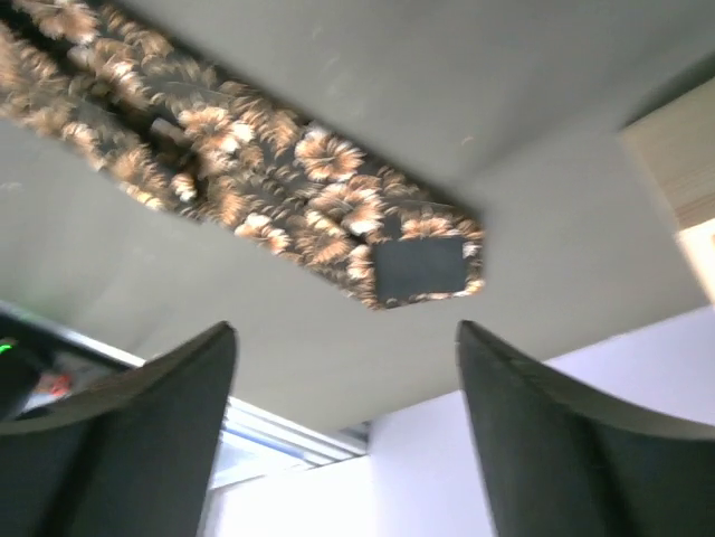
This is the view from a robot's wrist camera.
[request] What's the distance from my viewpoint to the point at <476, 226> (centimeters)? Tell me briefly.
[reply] 19.9 centimetres or so.
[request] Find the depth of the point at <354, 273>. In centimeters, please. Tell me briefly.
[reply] Its depth is about 21.5 centimetres.
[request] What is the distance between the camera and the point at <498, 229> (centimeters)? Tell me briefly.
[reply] Somewhere near 20.2 centimetres.
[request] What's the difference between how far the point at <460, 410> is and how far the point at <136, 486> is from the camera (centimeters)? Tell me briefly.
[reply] Estimated 27.8 centimetres.
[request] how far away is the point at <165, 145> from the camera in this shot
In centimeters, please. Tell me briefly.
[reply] Close to 17.1 centimetres.
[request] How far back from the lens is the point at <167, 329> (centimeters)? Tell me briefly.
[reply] Depth: 29.0 centimetres.
